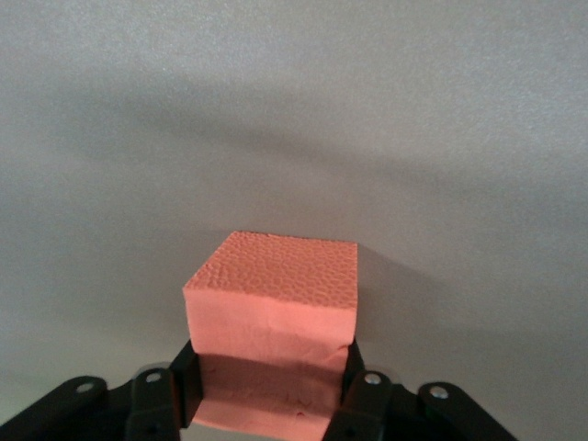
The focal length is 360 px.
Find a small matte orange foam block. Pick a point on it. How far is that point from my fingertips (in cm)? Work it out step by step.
Where the fingertips would meet: at (274, 359), depth ≈ 16.4 cm
Small matte orange foam block: at (272, 299), depth ≈ 11.9 cm
Ahead = object depth − fingertip depth = 11.9 − 16.4 = -4.5 cm
Right of the fingertips ≈ 0.2 cm
Down from the fingertips ≈ -3.7 cm
Straight-line distance = √(ahead² + right² + down²) = √((-4.5)² + 0.2² + (-3.7)²) = 5.8 cm
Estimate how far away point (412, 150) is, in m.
0.142
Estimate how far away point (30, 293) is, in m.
0.204
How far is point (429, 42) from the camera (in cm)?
12.9
